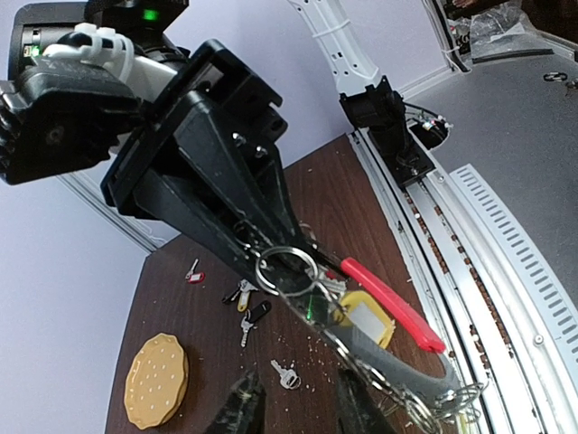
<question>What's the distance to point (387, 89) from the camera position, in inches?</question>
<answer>~16.7 inches</answer>
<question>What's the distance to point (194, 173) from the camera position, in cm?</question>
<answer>~13.4 centimeters</answer>
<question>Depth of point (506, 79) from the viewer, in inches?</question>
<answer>~18.5 inches</answer>
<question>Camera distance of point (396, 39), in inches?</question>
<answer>~22.4 inches</answer>
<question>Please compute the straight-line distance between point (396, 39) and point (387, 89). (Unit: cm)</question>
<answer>~26.6 centimeters</answer>
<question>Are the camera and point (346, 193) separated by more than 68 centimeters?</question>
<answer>no</answer>
